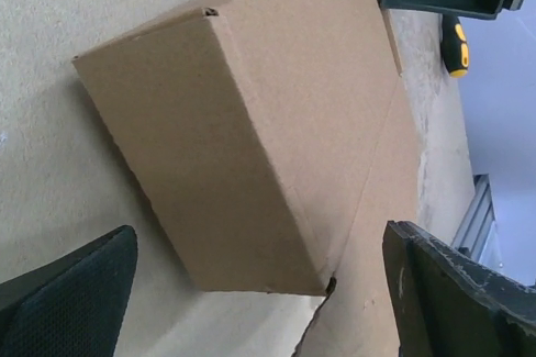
fingertip plane to the box @ (247,92) ... 2.0 centimeters
the box @ (247,92) side-to-side offset ... 0.4 centimeters left
